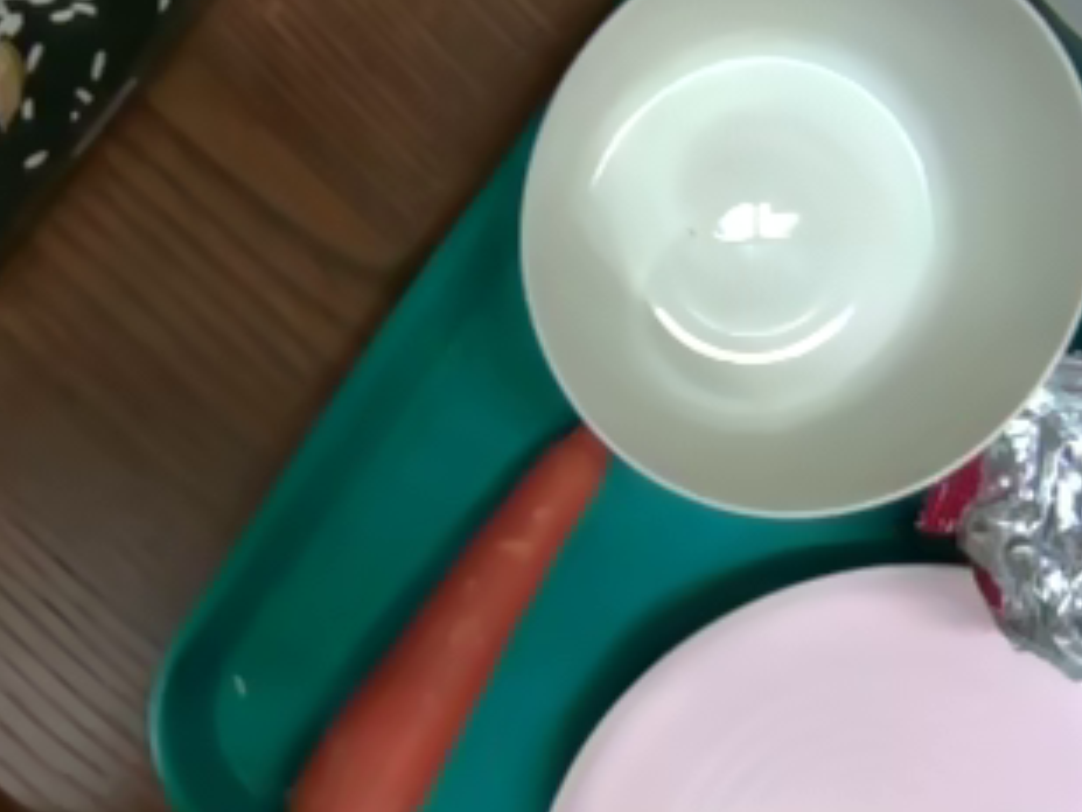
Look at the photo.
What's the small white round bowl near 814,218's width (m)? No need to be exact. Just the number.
0.12
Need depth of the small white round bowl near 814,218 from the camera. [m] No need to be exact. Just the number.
0.27
